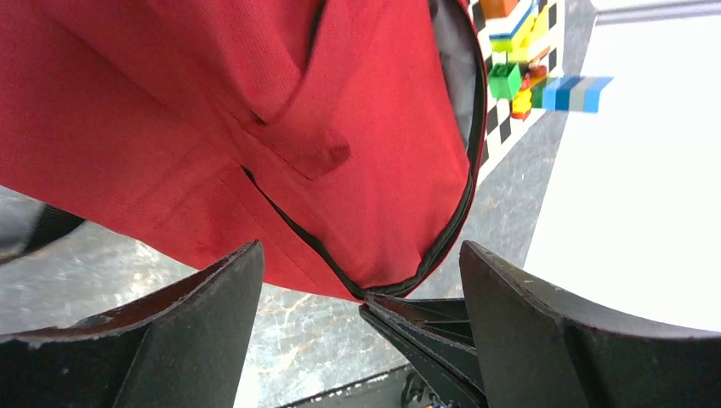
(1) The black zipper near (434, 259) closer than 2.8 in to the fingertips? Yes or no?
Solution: no
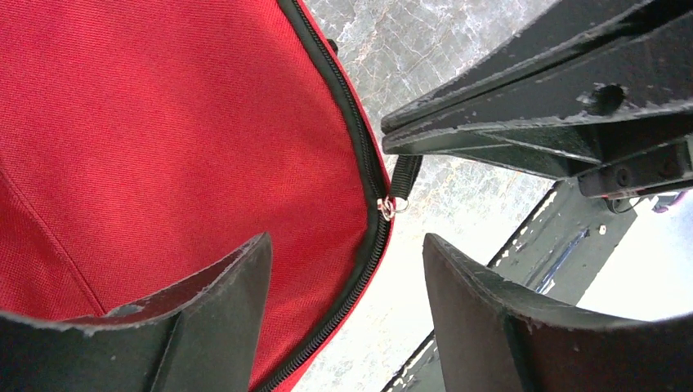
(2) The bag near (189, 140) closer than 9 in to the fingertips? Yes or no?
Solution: yes
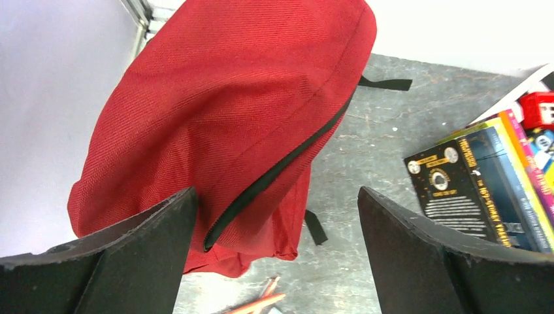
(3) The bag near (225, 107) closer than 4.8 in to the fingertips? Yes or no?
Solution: yes
